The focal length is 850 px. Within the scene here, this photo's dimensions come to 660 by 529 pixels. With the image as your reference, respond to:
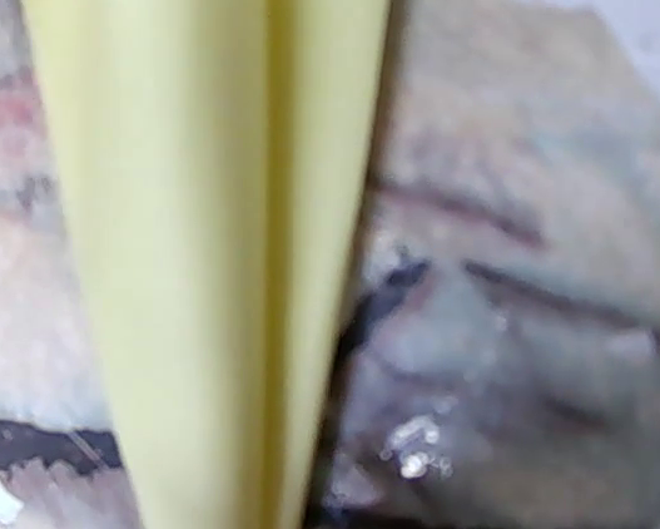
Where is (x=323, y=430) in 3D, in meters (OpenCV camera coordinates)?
(0.000, 0.015, 0.078)

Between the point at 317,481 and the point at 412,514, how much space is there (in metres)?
0.011

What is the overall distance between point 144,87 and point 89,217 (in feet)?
0.062

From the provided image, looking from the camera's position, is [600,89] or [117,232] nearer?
[600,89]

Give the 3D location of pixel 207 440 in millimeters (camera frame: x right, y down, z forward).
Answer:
(-12, 17, 81)

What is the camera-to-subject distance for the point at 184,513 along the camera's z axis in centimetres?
8.6

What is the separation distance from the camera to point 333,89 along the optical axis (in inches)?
2.65

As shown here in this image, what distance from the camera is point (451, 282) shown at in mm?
67

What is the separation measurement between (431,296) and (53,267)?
5.1 centimetres

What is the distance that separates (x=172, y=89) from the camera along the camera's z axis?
7.3cm

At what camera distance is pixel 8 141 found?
0.324 feet

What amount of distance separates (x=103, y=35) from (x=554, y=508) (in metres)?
0.060

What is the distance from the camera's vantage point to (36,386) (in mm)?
105

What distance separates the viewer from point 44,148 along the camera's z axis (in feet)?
0.311

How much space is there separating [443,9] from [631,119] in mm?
17

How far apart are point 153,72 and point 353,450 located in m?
0.039

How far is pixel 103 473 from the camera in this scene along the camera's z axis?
100 millimetres

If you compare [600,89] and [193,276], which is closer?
[600,89]

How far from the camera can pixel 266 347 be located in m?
0.077

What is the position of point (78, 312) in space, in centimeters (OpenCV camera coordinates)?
(-3.0, 0.6, 9.7)
